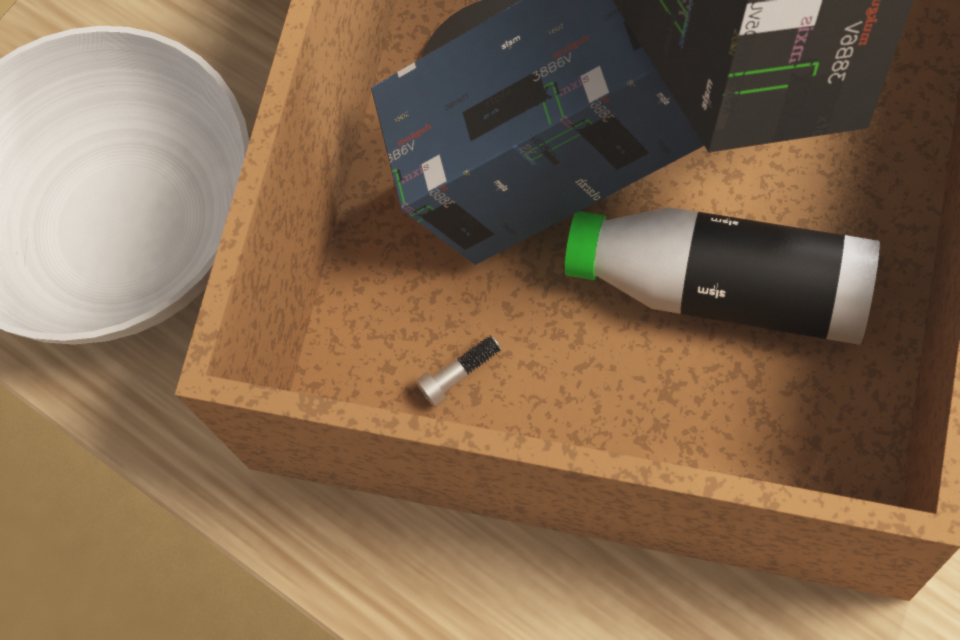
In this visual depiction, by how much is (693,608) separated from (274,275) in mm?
232

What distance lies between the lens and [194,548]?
63.38 inches

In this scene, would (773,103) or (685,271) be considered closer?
(773,103)

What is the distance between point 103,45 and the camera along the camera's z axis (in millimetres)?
747

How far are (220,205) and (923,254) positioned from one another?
13.08 inches

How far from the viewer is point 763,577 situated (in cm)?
67.8

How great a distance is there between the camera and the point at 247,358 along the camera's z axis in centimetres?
65.6

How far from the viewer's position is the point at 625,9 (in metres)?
0.633

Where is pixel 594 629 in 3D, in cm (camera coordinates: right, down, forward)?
(5.0, 13.5, 67.8)

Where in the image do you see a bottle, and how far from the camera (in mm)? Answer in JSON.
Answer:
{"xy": [731, 269], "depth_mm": 676}

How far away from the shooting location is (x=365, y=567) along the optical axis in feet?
2.291

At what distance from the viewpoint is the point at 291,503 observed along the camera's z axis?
712 millimetres

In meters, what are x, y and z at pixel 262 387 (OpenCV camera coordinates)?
(-0.084, 0.026, 0.604)

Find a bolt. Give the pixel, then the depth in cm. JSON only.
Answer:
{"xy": [456, 371], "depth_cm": 70.8}

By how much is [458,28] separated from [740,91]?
0.246 meters

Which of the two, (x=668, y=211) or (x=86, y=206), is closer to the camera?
(x=668, y=211)

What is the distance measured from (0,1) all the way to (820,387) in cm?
142.9

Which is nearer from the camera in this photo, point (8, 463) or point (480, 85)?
point (480, 85)

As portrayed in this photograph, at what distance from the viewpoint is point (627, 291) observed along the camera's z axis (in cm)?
70.0
